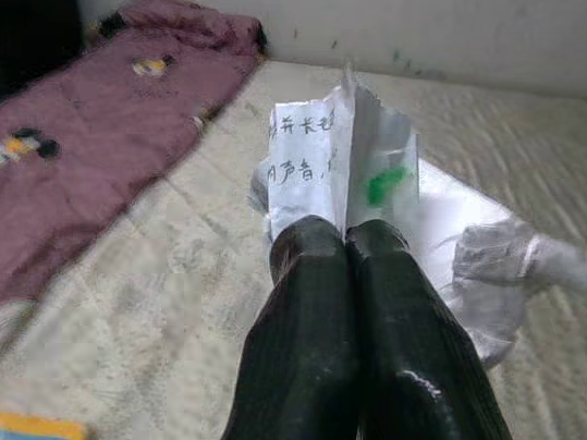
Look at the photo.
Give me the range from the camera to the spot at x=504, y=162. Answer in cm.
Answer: 90.7 cm.
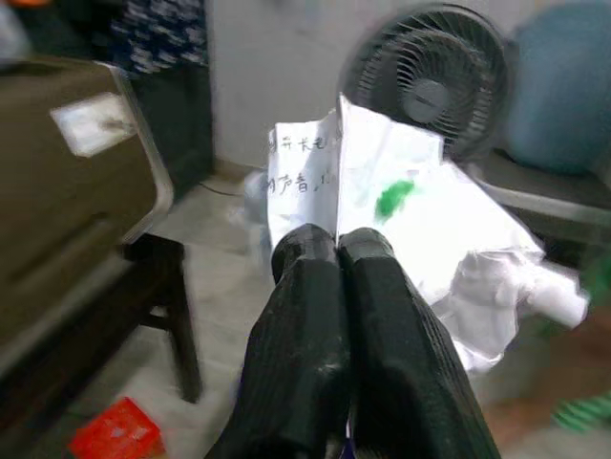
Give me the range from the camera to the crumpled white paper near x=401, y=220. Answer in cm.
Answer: 13.2 cm.
